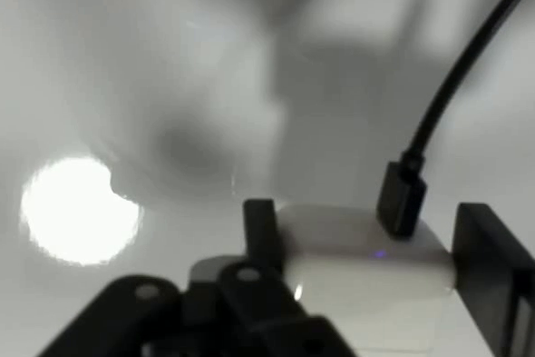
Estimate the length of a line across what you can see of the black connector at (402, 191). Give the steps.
Actual size ≈ 2.1 cm
Edges: (391, 236), (412, 157)
Size in pixels = √((412 - 391)² + (236 - 157)²) = 82 px
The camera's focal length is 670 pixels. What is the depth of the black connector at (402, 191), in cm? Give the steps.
Depth = focal length · actual size / size in pixels = 670 · 2.1 / 82 = 17.2 cm
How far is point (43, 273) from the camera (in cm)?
22.5
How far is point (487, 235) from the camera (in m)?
0.149
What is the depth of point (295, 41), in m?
0.193
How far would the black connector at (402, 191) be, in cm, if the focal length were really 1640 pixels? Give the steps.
Depth = focal length · actual size / size in pixels = 1640 · 2.1 / 82 = 42.0 cm
